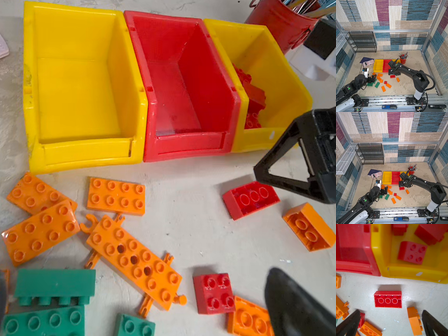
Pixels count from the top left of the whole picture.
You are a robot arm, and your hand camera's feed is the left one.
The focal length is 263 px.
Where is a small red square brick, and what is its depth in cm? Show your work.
Pixel: (213, 293)
Endpoints: (196, 296), (232, 292)
Size in pixels = sqrt((232 - 196)^2 + (296 - 292)^2) = 36 px
True size ≈ 3.6 cm
Depth = focal length * true size / size in pixels = 263 * 3.6 / 36 = 26.3 cm
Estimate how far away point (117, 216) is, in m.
0.28
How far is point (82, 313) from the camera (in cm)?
21.9
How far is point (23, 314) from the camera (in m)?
0.21
